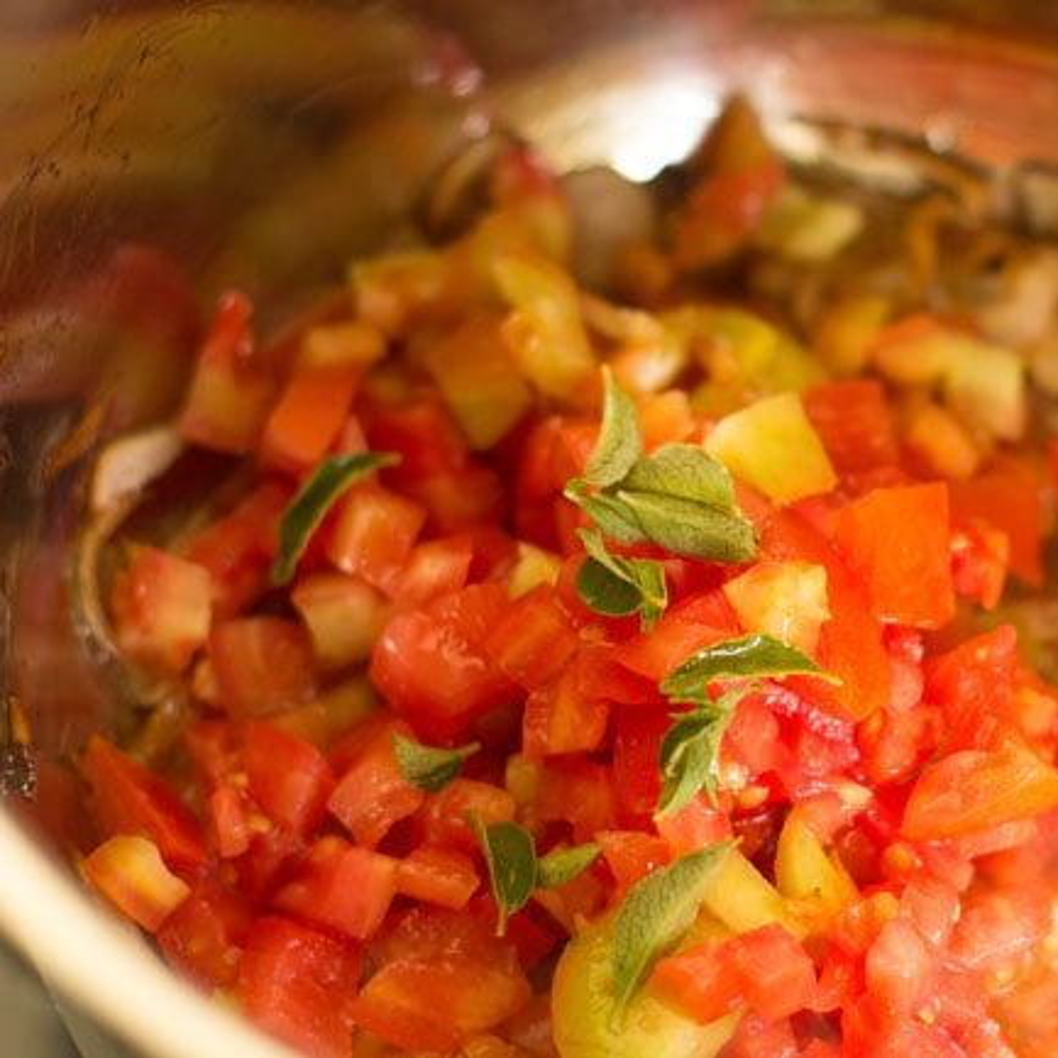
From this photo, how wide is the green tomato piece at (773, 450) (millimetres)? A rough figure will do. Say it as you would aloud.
twelve millimetres
